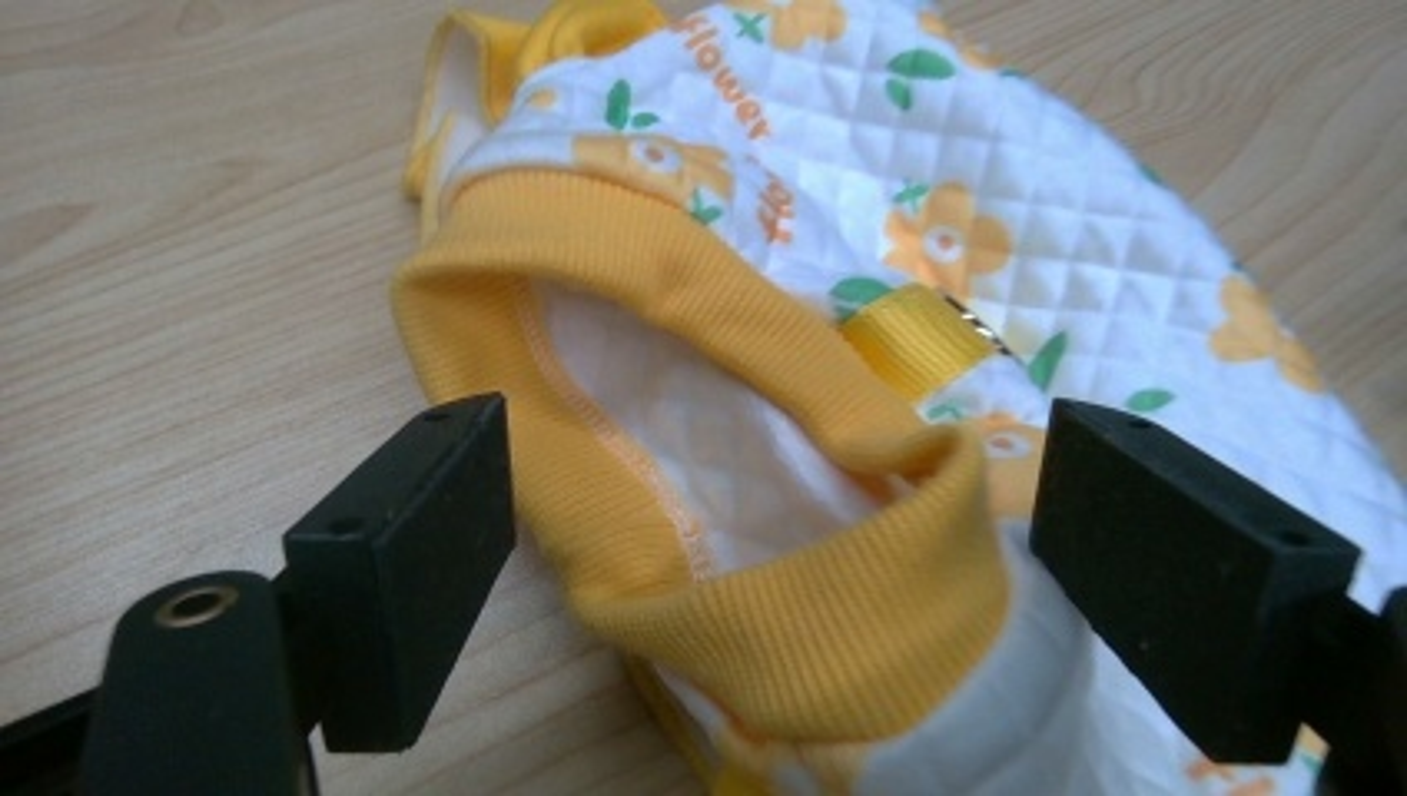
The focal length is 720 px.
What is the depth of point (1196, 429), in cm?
13.5
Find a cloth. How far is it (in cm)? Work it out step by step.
Location: (725, 187)
Endpoints: (429, 396), (1332, 396)
Span in the image = 1332 - 429 = 903 px
Actual span: about 16.7 cm
Depth = focal length * actual span / span in the image = 720 * 16.7 / 903 = 13.3 cm
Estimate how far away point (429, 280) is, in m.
0.121
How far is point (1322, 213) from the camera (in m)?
0.206
